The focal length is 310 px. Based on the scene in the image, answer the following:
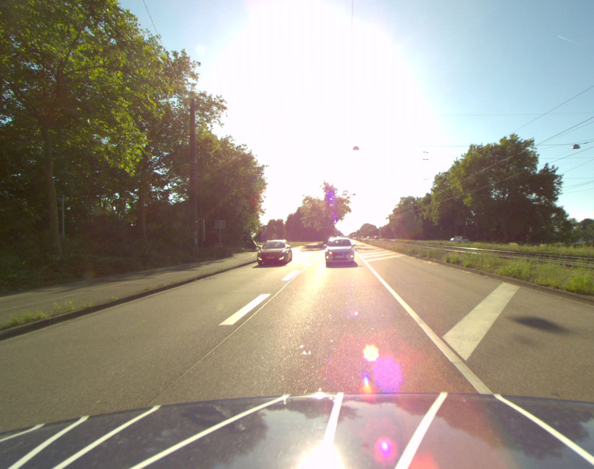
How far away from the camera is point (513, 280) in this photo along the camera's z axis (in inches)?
303

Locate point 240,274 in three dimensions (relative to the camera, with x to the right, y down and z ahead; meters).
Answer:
(-2.55, 1.93, 15.30)

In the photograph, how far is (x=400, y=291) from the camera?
813 cm

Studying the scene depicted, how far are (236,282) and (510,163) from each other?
63.7m

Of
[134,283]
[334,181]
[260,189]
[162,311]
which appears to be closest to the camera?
[162,311]

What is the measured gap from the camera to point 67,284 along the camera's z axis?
39.1ft

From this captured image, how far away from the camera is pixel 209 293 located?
33.9ft

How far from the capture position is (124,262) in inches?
596

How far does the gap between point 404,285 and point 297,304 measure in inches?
132

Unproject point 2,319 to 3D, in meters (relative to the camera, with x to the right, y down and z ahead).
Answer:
(-6.06, 1.79, 7.39)

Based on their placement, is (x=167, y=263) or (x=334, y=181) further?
(x=334, y=181)

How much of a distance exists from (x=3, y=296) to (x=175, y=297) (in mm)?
4534

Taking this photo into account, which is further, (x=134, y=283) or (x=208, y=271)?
(x=208, y=271)

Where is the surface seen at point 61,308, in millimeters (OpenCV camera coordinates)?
(-5571, 1813, 8323)

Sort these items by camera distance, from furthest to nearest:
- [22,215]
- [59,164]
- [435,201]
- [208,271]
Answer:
[435,201] → [22,215] → [59,164] → [208,271]

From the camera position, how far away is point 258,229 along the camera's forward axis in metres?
54.1

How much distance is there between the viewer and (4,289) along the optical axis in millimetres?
10161

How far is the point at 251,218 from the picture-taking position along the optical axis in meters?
51.7

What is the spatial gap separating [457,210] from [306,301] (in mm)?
68950

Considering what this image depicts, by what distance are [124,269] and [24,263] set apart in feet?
11.5

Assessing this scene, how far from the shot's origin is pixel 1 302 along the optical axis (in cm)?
933

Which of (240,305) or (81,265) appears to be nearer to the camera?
(240,305)

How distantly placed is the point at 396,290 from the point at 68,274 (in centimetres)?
1178
